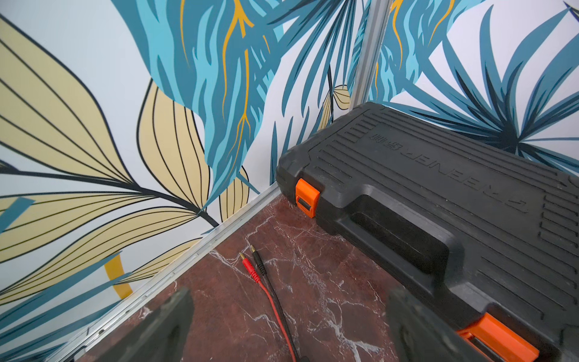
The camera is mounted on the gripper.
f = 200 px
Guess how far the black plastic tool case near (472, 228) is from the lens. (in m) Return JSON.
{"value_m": 0.220}
